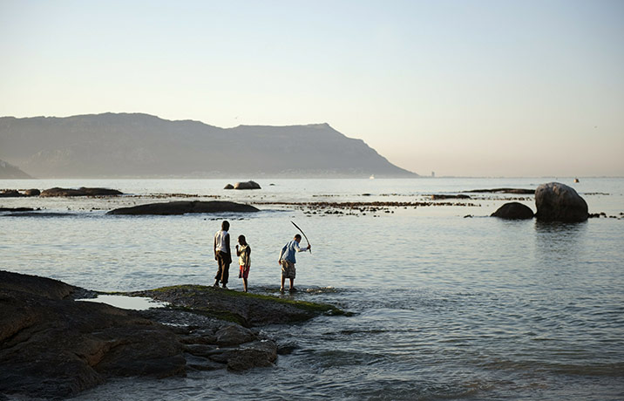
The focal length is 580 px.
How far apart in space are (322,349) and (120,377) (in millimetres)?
4447

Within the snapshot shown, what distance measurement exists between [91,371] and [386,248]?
2490cm

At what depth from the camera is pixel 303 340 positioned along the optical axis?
13.9 metres

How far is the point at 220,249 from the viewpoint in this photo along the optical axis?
18.9m

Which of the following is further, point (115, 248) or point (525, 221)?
point (525, 221)

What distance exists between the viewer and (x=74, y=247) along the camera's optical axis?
3378 centimetres

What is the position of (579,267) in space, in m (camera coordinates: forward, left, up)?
(26.34, -12.04, -3.01)

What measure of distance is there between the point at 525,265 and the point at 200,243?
61.2 ft

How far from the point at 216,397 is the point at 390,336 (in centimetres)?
546

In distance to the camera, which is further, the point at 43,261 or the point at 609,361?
the point at 43,261

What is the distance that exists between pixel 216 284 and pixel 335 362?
25.3 ft

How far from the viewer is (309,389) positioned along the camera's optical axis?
425 inches

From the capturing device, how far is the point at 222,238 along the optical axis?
18766 mm

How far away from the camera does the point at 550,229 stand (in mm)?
44844

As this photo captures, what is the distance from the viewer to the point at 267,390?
10.6 meters

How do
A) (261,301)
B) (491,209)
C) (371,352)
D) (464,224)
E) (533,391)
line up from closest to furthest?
(533,391), (371,352), (261,301), (464,224), (491,209)

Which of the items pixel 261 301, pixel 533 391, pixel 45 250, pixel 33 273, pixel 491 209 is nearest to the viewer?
pixel 533 391

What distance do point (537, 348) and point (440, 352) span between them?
229cm

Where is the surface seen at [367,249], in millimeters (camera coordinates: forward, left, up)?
(33000, -3125, -2780)

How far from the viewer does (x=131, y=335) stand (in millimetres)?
11828

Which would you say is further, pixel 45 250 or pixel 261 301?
pixel 45 250

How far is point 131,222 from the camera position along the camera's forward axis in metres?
52.3

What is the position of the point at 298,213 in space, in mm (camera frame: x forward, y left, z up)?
(67250, 1554, -1454)
